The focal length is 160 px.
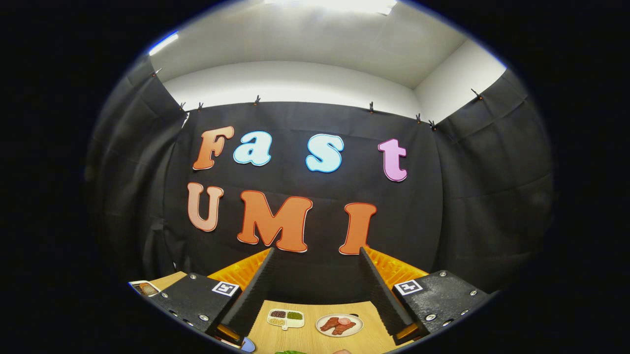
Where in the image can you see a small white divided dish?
[285, 318]

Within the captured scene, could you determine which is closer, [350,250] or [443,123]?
[350,250]

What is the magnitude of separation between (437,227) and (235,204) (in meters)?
1.172

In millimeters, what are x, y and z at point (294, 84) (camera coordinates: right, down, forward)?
(-304, -1366, 1575)

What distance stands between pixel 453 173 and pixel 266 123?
1.262m

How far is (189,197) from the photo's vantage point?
2.527ft

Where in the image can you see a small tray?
(144, 288)

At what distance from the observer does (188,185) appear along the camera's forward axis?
790 millimetres

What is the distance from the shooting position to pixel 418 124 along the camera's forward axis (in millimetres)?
1002

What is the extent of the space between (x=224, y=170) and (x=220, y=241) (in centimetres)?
46.6

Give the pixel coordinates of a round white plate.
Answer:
(339, 325)

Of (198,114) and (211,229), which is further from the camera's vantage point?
(198,114)

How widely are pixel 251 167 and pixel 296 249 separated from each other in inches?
21.21

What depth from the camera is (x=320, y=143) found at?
869 millimetres

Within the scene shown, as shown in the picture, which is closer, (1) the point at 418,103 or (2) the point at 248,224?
(2) the point at 248,224

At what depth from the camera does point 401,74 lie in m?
1.675

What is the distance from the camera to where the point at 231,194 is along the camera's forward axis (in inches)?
30.55

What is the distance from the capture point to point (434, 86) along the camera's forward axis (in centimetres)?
136.2

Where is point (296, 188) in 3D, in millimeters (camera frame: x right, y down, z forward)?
(-113, 26, 788)

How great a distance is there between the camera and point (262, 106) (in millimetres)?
993
